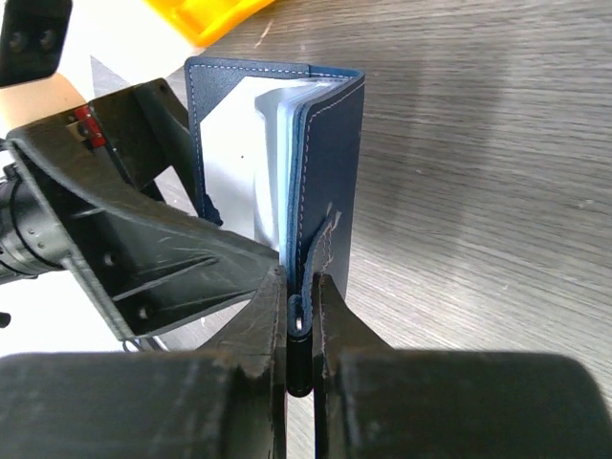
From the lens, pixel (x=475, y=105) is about 17.4 cm away.
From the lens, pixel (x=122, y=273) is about 18.2 cm away.
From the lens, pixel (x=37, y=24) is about 17.9 cm away.
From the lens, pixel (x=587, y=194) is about 14.7 cm away.
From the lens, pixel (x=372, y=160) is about 22.3 cm away.
